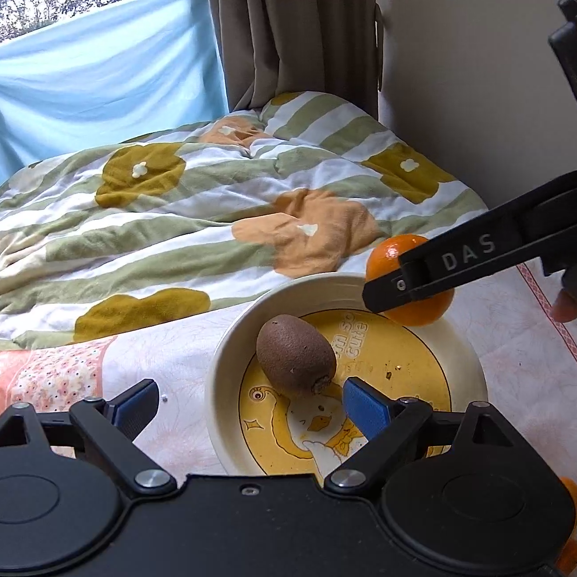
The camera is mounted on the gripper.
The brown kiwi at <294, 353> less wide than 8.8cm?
yes

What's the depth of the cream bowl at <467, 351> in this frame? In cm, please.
21.1cm

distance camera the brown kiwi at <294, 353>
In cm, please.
22.1cm

